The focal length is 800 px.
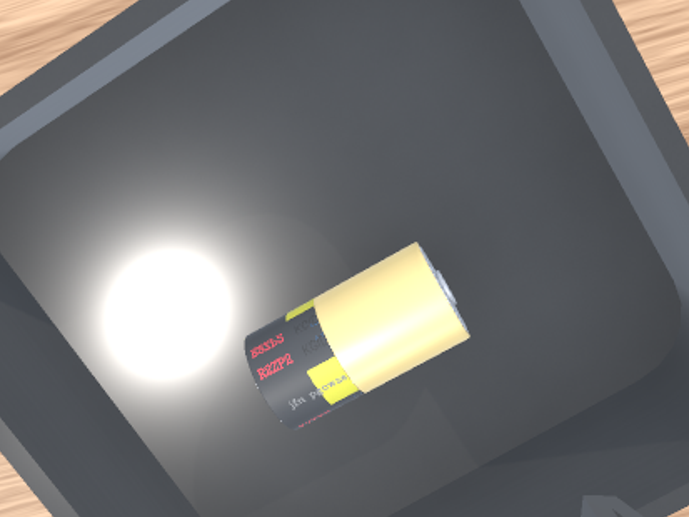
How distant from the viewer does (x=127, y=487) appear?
9.81 inches

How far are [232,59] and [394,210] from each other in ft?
0.225

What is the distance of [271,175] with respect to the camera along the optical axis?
250 mm

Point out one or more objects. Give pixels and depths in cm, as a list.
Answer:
- battery (354, 337): 23.1 cm
- bin (301, 189): 25.1 cm

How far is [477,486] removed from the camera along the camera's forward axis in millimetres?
270

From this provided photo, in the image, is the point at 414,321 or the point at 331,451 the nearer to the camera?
the point at 414,321

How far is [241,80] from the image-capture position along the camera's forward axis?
9.50 inches

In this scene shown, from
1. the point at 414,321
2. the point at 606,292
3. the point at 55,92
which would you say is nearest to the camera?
the point at 55,92

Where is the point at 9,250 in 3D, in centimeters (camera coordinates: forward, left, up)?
(25.5, 10.8, 0.2)

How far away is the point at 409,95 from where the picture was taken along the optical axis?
24.4 centimetres

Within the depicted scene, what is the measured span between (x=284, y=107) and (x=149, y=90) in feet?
0.136

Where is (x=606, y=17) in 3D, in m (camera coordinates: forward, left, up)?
(0.185, -0.060, 0.055)

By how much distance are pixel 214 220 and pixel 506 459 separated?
12.6cm

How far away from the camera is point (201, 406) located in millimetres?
271

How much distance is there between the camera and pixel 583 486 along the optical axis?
0.241 m

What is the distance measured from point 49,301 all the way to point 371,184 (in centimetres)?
11.2

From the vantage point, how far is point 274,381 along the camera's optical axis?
0.234 metres
